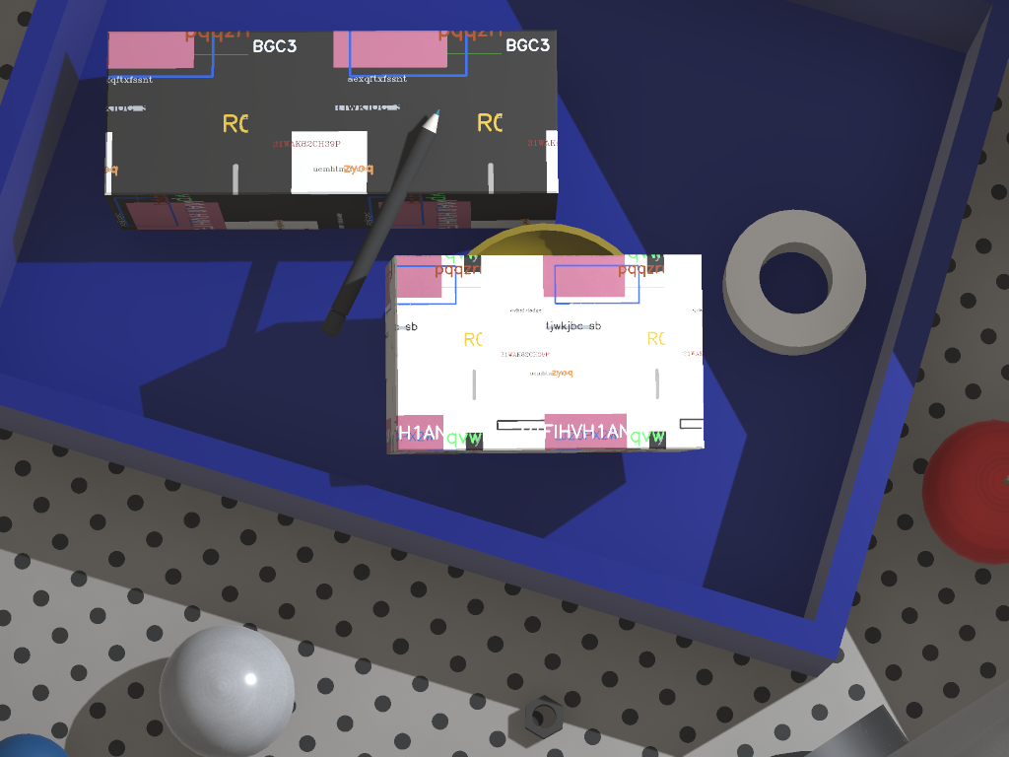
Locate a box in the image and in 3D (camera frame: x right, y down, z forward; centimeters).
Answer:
(329, 128), at (-7.4, -10.6, 131.5)

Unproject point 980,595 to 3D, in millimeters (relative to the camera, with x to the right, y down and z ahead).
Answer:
(206, 94, 1345)

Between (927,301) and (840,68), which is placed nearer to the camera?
(927,301)

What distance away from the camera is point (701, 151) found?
137.9cm

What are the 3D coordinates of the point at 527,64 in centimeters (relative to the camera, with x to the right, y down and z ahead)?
(1.0, -13.3, 132.1)

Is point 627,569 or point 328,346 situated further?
point 328,346

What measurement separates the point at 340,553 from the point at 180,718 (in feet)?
0.357

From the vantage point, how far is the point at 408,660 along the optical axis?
1338 mm

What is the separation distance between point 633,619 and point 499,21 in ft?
0.902

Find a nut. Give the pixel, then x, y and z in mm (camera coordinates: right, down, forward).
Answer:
(547, 703), at (18, 139, 1327)

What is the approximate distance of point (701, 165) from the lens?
1378mm

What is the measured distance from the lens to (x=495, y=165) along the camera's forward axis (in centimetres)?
131.2

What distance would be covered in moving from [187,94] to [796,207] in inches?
10.76

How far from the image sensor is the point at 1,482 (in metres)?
1.352

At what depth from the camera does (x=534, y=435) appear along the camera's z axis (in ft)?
4.125

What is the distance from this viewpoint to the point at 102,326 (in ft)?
4.470

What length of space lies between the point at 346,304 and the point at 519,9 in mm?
173

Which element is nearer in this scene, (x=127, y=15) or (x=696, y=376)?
(x=696, y=376)

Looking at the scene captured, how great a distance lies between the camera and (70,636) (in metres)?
1.340
